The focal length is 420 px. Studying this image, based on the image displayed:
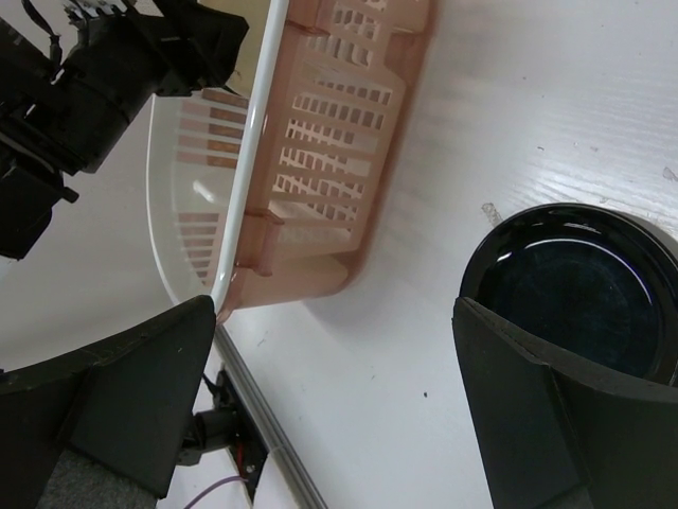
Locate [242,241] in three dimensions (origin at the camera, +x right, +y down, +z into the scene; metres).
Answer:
(-0.081, -0.008, 0.316)

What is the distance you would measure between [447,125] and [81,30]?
0.31 m

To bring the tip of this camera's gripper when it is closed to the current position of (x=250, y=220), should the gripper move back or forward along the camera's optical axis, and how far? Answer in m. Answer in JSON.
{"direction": "forward", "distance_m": 0.165}

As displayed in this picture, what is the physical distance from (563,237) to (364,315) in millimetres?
225

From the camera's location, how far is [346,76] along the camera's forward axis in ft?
1.08

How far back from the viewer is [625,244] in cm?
23.5

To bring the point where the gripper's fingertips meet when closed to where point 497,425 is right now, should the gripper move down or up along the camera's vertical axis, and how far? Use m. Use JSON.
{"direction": "down", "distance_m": 0.025}

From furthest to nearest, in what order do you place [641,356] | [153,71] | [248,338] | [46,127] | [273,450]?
[248,338] > [273,450] > [153,71] > [46,127] > [641,356]

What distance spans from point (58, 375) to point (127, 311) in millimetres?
817

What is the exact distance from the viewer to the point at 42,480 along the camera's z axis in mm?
68

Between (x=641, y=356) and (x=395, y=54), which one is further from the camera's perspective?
(x=395, y=54)

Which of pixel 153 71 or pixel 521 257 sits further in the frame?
pixel 153 71

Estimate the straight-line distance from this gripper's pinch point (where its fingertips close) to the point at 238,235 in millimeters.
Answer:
184

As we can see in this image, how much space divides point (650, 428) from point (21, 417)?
3.46 inches

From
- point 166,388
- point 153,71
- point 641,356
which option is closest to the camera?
point 166,388

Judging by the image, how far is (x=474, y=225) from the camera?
0.34 metres

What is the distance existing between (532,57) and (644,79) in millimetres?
81

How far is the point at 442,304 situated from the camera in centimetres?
36.0

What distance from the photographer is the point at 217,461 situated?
0.74 metres

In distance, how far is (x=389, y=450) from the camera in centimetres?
40.4

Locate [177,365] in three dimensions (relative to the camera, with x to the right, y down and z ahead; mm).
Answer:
(-48, 32, 117)

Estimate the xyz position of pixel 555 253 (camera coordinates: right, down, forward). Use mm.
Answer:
(137, 2, 273)

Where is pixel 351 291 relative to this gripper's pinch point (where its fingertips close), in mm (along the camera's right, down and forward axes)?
(9, 25, 312)

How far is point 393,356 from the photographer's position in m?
0.41

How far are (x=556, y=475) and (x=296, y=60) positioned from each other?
0.29 meters

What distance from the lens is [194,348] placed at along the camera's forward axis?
0.426 feet

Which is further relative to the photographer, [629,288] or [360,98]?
[360,98]
